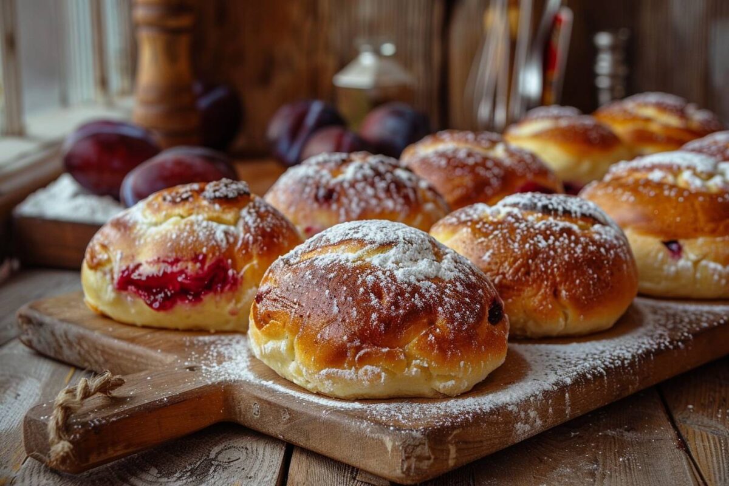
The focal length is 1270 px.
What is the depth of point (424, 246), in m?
0.523
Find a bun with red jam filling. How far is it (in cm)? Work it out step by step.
Location: (186, 258)
Opposite edges: (83, 288), (293, 227)
Size in the image = √((293 - 83)² + (288 - 227)²) = 219 px
Physical size ≈ 9.8 cm
Distance = focal length × physical size / size in the image = 1270 × 9.8 / 219 = 56.8 cm
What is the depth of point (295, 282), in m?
0.510
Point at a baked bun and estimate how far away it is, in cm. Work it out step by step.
Location: (378, 316)
Opposite edges: (253, 305), (506, 325)
Size in the image = √((506 - 253)² + (325 - 305)²) = 254 px
Physical size ≈ 10.0 cm
Distance = focal length × physical size / size in the image = 1270 × 10.0 / 254 = 50.0 cm
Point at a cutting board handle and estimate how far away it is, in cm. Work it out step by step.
Location: (130, 417)
Opposite edges: (25, 449), (223, 389)
Size in the image = √((223 - 25)² + (449 - 389)²) = 207 px
Physical size ≈ 7.8 cm
Distance = focal length × physical size / size in the image = 1270 × 7.8 / 207 = 47.9 cm
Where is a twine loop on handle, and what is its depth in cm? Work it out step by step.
Location: (70, 407)
Opposite edges: (48, 464), (105, 371)
Size in the image = √((105 - 48)² + (464 - 371)²) = 109 px
Physical size ≈ 4.0 cm
Distance = focal length × physical size / size in the image = 1270 × 4.0 / 109 = 46.6 cm
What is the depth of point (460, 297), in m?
0.505
